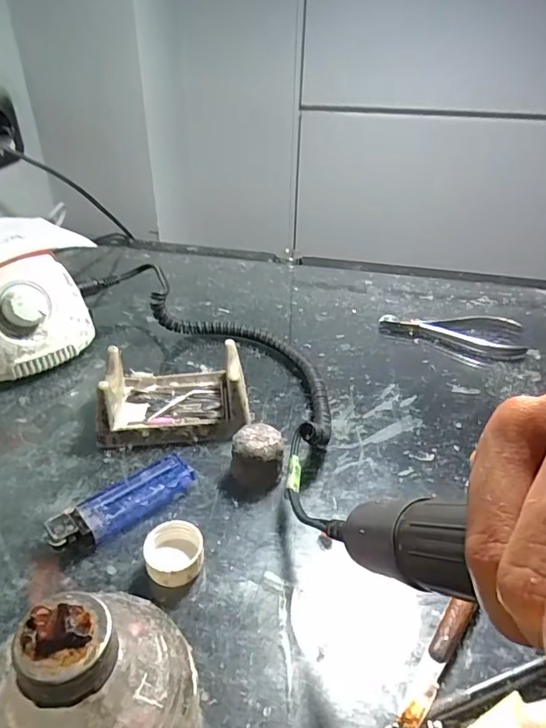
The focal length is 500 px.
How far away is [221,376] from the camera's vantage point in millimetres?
373

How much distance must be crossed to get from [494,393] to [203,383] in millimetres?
221

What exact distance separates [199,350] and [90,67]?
1.262 ft

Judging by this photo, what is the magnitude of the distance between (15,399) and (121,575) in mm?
177

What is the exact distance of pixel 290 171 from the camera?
0.884 m

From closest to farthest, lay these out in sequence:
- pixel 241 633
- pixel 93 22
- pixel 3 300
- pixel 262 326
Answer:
pixel 241 633, pixel 3 300, pixel 262 326, pixel 93 22

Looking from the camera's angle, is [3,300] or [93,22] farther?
[93,22]

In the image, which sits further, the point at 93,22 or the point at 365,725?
the point at 93,22

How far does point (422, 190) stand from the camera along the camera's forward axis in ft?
2.764

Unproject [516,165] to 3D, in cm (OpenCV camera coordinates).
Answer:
(35.9, -29.2, 74.1)

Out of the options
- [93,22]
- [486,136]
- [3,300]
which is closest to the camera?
[3,300]

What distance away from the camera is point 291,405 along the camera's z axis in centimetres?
37.0

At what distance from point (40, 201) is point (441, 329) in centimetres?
52.4

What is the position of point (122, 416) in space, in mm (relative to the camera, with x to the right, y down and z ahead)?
(-104, 36, 348)

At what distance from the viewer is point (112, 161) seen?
646 millimetres

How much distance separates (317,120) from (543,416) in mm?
694

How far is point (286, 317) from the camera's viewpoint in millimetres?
476

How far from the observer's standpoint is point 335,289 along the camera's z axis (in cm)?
52.5

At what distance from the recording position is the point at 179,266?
1.860 feet

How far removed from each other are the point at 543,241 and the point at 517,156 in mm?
186

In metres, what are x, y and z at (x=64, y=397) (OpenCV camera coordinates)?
(-0.153, 0.025, 0.371)

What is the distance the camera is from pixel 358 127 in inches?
28.30

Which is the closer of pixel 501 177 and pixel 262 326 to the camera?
pixel 262 326
